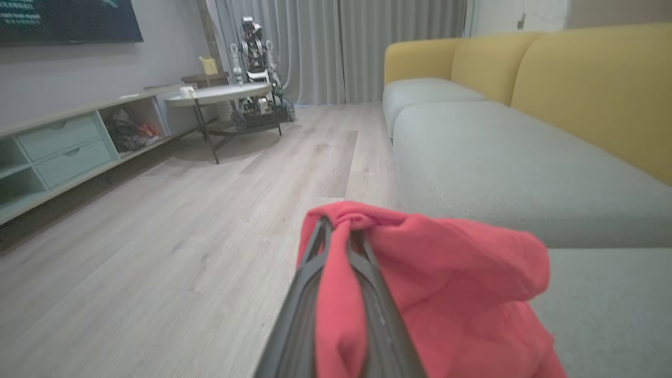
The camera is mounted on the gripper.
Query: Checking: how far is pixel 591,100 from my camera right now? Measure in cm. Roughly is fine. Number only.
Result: 81
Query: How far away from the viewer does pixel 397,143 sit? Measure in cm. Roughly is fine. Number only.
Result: 124
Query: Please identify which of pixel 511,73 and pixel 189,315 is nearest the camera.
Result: pixel 189,315
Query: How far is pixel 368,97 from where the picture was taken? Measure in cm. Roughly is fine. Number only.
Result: 349
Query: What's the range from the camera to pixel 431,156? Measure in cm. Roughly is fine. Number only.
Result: 77
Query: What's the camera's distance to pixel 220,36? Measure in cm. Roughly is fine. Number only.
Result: 306
